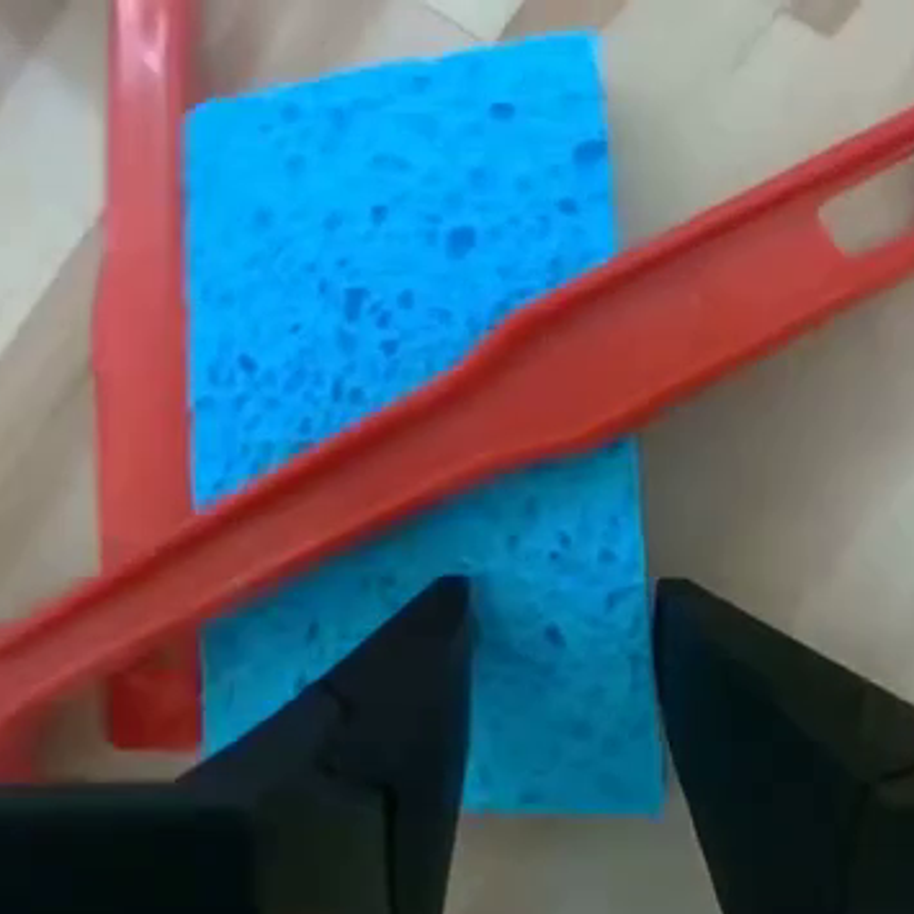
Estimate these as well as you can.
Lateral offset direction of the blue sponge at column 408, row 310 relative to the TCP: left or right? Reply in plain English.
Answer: To grasp the blue sponge at column 408, row 310, the jaws have to slide left.
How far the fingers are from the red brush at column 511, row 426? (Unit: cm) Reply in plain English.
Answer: The separation between the fingertips and the red brush at column 511, row 426 measures 2.5 centimeters.
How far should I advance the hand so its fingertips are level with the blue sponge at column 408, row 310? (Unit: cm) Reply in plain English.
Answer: The forward offset of the blue sponge at column 408, row 310 from the gripper's fingertips along the gripper's axis is 1.7 centimeters.
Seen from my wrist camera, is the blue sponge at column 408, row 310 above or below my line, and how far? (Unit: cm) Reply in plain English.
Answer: In the gripper's frame, the blue sponge at column 408, row 310's up/down displacement from the approach line is 3.6 centimeters up.
